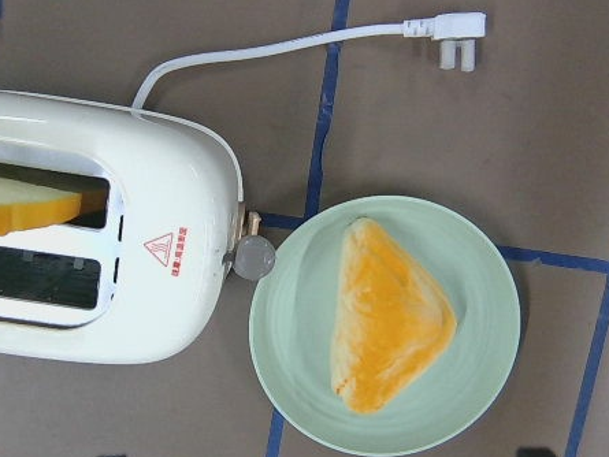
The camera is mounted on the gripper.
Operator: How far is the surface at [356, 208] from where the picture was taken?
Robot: ~46.2 centimetres.
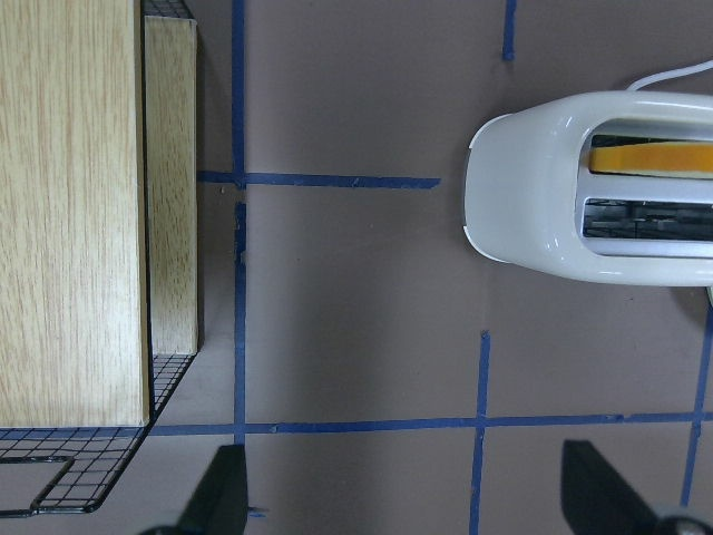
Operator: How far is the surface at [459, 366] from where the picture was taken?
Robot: ~51.7 centimetres.
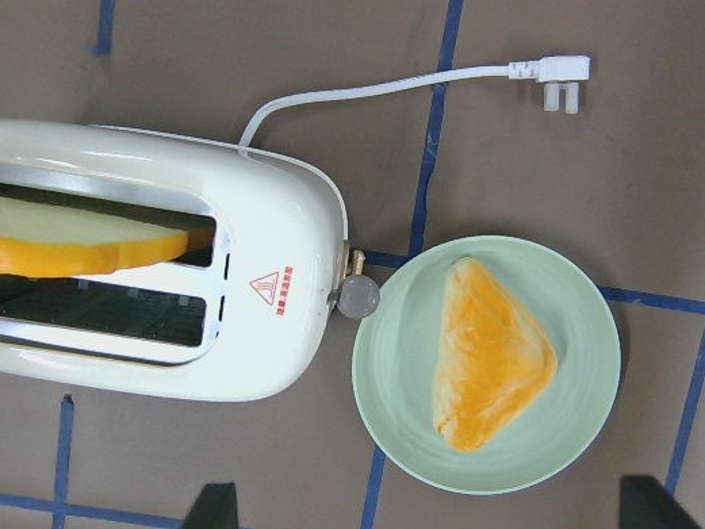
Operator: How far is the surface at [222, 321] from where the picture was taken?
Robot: ~32.2 centimetres.
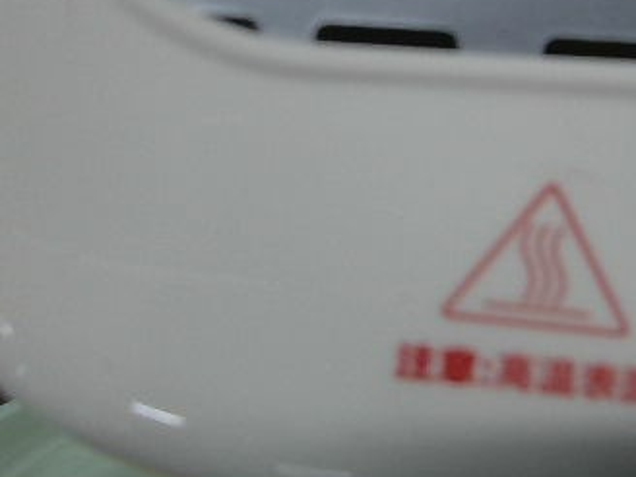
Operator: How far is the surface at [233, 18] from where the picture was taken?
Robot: ~8.6 centimetres.
